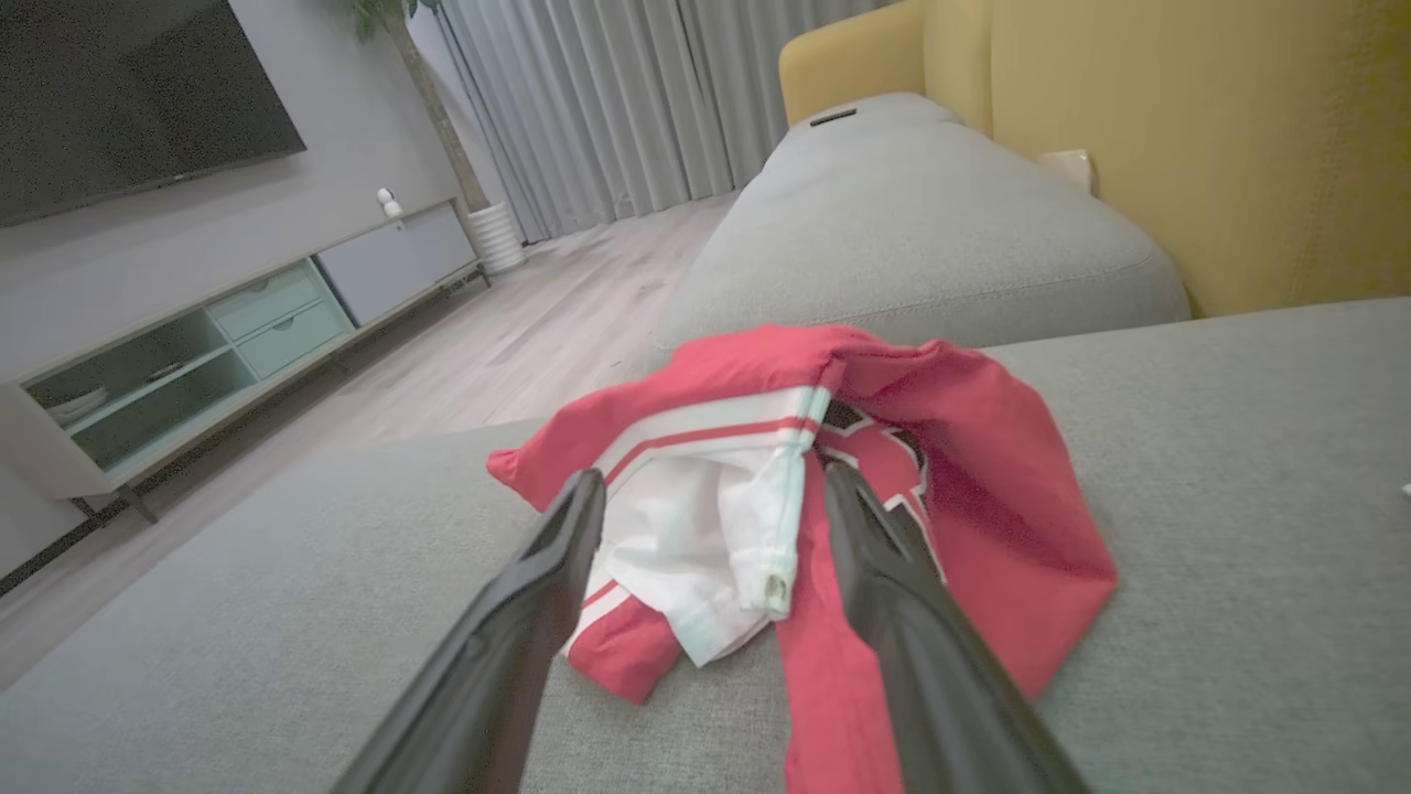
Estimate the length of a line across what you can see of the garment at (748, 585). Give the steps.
Physical size ≈ 19.0 cm
Edges: (569, 660), (1066, 453)
Apparent size = sqrt((1066 - 569)^2 + (660 - 453)^2) = 538 px
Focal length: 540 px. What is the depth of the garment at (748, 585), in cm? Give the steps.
Depth = focal length * physical size / apparent size = 540 * 19.0 / 538 = 19.1 cm
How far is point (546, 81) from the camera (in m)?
3.400
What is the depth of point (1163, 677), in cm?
15.3
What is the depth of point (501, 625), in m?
0.074
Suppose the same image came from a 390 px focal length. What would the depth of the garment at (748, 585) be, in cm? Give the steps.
Depth = focal length * physical size / apparent size = 390 * 19.0 / 538 = 13.8 cm
